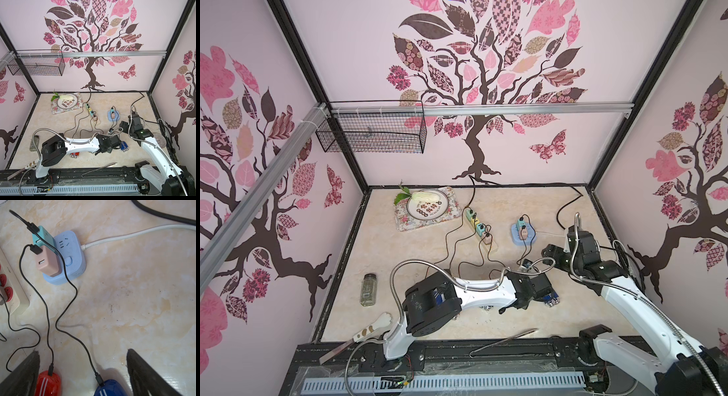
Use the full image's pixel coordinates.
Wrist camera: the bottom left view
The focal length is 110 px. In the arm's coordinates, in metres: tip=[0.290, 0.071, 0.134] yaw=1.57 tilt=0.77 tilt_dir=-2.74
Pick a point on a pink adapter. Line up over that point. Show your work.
Pink adapter: at (47, 262)
Where the gripper would land: (106, 338)
Error right in the image ≈ -0.084 m
Error up in the image ≈ 0.120 m
Image right, in the arm's axes = (cos(yaw), sin(yaw)) = (cos(1.57), sin(1.57)) = (0.001, 1.000)
Image up, in the arm's axes = (-sin(yaw), cos(yaw)) = (-1.000, 0.001)
Move = error right * image right + error up * image up = -0.084 * (0.001, 1.000) + 0.120 * (-1.000, 0.001) = (-0.120, -0.084) m
Goal = tip + move = (0.290, 0.071) + (-0.120, -0.084) = (0.170, -0.013) m
Distance to move = sqrt((-0.120)^2 + (-0.084)^2) = 0.146 m
Lined up already (within 0.02 m)? 0.146 >= 0.02, so no
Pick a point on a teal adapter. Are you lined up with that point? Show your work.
Teal adapter: at (43, 236)
Where the gripper would land: (106, 338)
Error right in the image ≈ -0.095 m
Error up in the image ≈ 0.170 m
Image right, in the arm's axes = (cos(yaw), sin(yaw)) = (cos(1.57), sin(1.57)) = (0.001, 1.000)
Image up, in the arm's axes = (-sin(yaw), cos(yaw)) = (-1.000, 0.001)
Move = error right * image right + error up * image up = -0.095 * (0.001, 1.000) + 0.170 * (-1.000, 0.001) = (-0.170, -0.095) m
Goal = tip + move = (0.290, 0.071) + (-0.170, -0.095) = (0.120, -0.024) m
Distance to move = sqrt((-0.170)^2 + (-0.095)^2) = 0.195 m
Lined up (within 0.02 m)? 0.195 >= 0.02, so no
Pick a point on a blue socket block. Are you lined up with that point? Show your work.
Blue socket block: at (74, 255)
Where the gripper would land: (106, 338)
Error right in the image ≈ -0.054 m
Error up in the image ≈ 0.151 m
Image right, in the arm's axes = (cos(yaw), sin(yaw)) = (cos(1.57), sin(1.57)) = (0.001, 1.000)
Image up, in the arm's axes = (-sin(yaw), cos(yaw)) = (-1.000, 0.001)
Move = error right * image right + error up * image up = -0.054 * (0.001, 1.000) + 0.151 * (-1.000, 0.001) = (-0.151, -0.054) m
Goal = tip + move = (0.290, 0.071) + (-0.151, -0.054) = (0.139, 0.017) m
Distance to move = sqrt((-0.151)^2 + (-0.054)^2) = 0.160 m
Lined up (within 0.02 m)? 0.160 >= 0.02, so no
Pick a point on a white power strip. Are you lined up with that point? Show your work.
White power strip: at (11, 295)
Where the gripper would land: (106, 338)
Error right in the image ≈ -0.223 m
Error up in the image ≈ 0.086 m
Image right, in the arm's axes = (cos(yaw), sin(yaw)) = (cos(1.57), sin(1.57)) = (0.001, 1.000)
Image up, in the arm's axes = (-sin(yaw), cos(yaw)) = (-1.000, 0.001)
Move = error right * image right + error up * image up = -0.223 * (0.001, 1.000) + 0.086 * (-1.000, 0.001) = (-0.086, -0.223) m
Goal = tip + move = (0.290, 0.071) + (-0.086, -0.223) = (0.204, -0.152) m
Distance to move = sqrt((-0.086)^2 + (-0.223)^2) = 0.239 m
Lined up (within 0.02 m)? 0.239 >= 0.02, so no
